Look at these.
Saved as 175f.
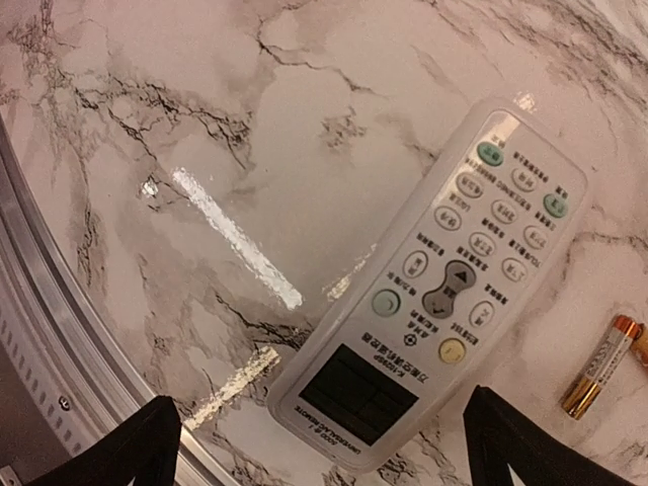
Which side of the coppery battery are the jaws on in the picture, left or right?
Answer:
left
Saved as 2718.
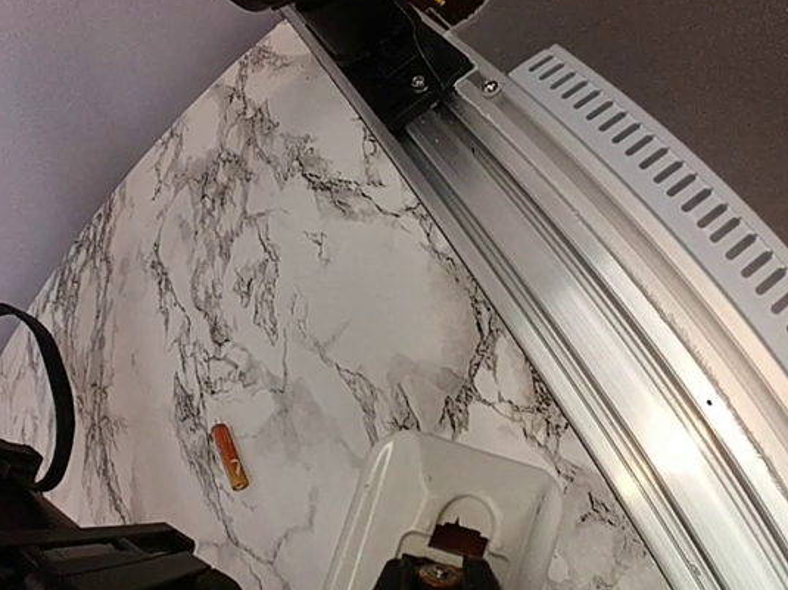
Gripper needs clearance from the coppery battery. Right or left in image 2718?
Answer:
right
